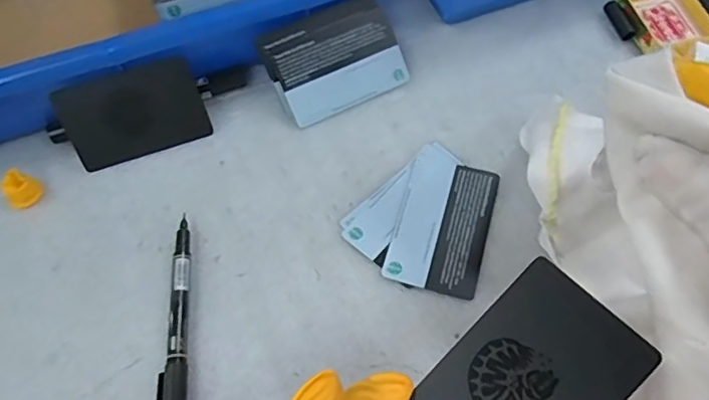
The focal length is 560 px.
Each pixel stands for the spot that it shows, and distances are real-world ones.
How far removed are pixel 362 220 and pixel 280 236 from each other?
0.050 meters

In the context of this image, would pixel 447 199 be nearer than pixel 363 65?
Yes

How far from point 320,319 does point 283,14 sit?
0.629 ft

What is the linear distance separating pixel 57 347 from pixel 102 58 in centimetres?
16.8

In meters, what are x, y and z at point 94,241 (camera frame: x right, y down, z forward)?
(-0.157, 0.025, 0.338)

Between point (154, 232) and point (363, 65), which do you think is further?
point (363, 65)

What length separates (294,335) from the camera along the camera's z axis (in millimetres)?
309

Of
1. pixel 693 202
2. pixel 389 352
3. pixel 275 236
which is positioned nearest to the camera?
pixel 693 202

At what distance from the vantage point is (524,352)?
20.6 centimetres

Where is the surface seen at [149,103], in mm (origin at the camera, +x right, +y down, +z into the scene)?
(-129, -61, 352)

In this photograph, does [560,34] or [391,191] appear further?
[560,34]

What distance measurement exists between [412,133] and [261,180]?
103 millimetres

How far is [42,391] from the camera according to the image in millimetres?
302

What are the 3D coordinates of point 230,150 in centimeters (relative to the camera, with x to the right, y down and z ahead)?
(-8.2, -3.3, 36.9)

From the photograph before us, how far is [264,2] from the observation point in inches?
13.87

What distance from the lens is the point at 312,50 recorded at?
14.49 inches

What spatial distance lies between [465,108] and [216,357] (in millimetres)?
223

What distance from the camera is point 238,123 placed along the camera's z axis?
37.8cm

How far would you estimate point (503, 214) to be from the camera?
0.338 metres

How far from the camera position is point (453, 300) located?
315mm

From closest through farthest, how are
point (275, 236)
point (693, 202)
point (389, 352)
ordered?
1. point (693, 202)
2. point (389, 352)
3. point (275, 236)

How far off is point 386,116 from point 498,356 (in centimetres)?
20.7

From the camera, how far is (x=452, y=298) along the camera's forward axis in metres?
0.315
